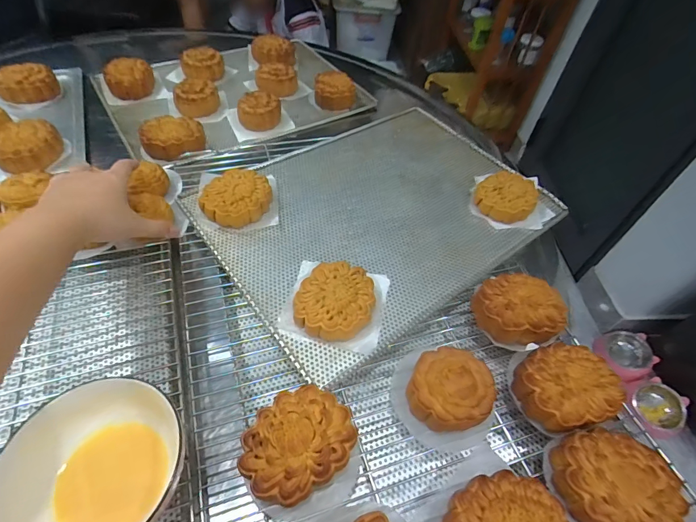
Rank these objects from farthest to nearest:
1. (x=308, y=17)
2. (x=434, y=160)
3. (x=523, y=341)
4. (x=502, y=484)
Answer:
1. (x=308, y=17)
2. (x=434, y=160)
3. (x=523, y=341)
4. (x=502, y=484)

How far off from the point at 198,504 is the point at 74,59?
177.0 cm

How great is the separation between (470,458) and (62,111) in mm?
770

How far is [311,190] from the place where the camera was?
533mm

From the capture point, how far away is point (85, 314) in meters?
0.413

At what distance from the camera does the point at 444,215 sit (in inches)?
20.34

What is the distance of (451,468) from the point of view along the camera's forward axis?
320 millimetres

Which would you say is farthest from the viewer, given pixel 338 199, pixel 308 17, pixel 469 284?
pixel 308 17

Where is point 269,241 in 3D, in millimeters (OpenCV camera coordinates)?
(-96, -23, 465)

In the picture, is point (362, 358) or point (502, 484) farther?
point (362, 358)

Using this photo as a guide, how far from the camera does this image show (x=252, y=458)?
0.932 feet

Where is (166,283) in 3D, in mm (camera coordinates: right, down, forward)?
(-199, 25, 418)

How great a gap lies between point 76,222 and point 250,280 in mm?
168

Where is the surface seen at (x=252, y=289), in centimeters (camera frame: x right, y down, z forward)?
(-10.4, 3.1, 41.5)

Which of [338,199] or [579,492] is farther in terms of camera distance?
[338,199]

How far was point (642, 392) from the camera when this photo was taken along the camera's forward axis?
43.18 inches

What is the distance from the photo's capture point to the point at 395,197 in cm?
54.1

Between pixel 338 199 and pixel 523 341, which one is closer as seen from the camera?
pixel 523 341

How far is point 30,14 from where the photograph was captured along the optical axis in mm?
1079

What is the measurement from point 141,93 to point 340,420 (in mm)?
659

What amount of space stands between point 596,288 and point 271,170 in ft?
4.172

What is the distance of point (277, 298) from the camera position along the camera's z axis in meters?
0.413

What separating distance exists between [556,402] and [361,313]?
0.615ft
